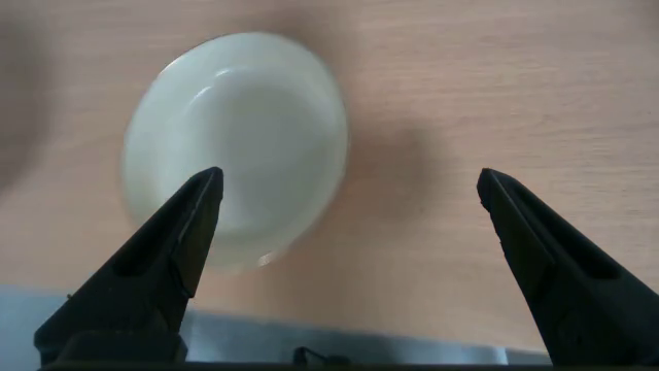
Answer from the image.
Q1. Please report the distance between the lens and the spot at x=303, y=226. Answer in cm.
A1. 18.7 cm

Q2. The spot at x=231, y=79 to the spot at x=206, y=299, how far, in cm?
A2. 14.1 cm

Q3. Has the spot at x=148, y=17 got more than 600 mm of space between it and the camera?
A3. No

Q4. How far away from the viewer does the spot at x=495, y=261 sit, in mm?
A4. 167 mm

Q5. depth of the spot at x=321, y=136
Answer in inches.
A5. 8.0 in

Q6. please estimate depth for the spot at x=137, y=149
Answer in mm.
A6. 220 mm

